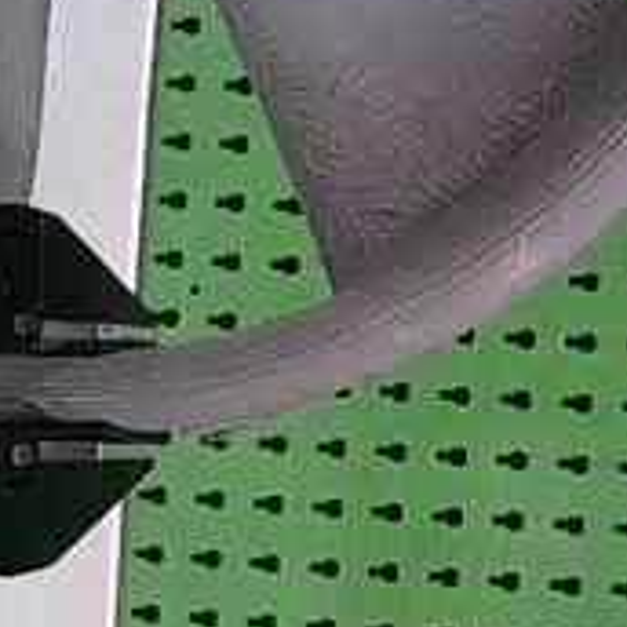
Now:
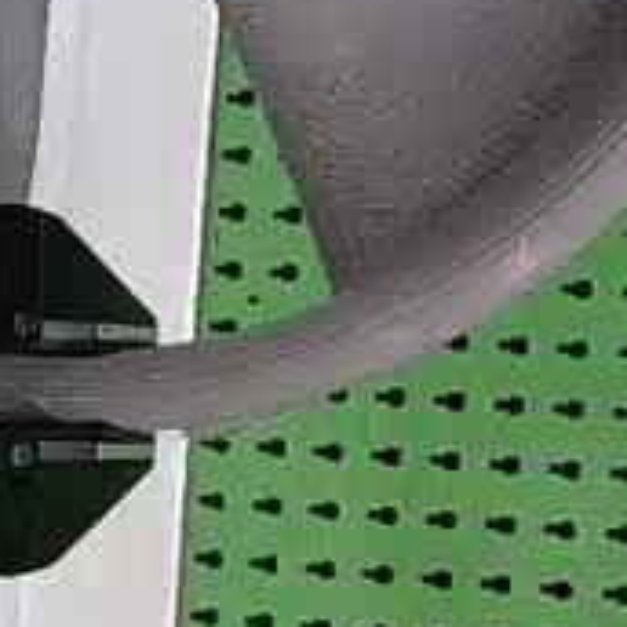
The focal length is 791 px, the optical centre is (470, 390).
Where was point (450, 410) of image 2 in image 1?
[396, 401]
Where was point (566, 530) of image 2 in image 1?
[514, 521]
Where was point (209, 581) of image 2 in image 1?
[150, 578]
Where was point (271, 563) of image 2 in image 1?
[213, 558]
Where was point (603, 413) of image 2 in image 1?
[551, 403]
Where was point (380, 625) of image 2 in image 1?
[329, 619]
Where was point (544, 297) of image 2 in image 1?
hidden
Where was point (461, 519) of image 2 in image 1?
[408, 511]
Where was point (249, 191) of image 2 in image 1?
[190, 179]
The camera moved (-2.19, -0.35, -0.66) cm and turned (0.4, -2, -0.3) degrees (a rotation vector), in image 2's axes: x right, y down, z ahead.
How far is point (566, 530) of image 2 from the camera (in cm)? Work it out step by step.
Match in image 1: (514, 521)
Lens distortion: small
Corrected for the turn = (514, 521) rotated by (-0.4, 2, 0.3) degrees = (541, 527)
Disparity in x = 541 - 566 = -25 px
Pixels from centre = 541 - 470 = 71 px
Depth = (focal length * move right - pixels from centre * move ahead) / disparity = (791 * (-2.19) - 71 * (-0.66)) / (-25) = (-1732.29 - (-46.86)) / (-25) = -1685.43 / (-25) = 67.4 cm
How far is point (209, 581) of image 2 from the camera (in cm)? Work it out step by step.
Match in image 1: (150, 578)
Lens distortion: small
Corrected for the turn = (150, 578) rotated by (-0.4, 2, 0.3) degrees = (180, 580)
Disparity in x = 180 - 209 = -29 px
Pixels from centre = 180 - 470 = -290 px
Depth = (focal length * move right - pixels from centre * move ahead) / disparity = (791 * (-2.19) - (-290) * (-0.66)) / (-29) = (-1732.29 - 191.4) / (-29) = -1923.69 / (-29) = 66.3 cm
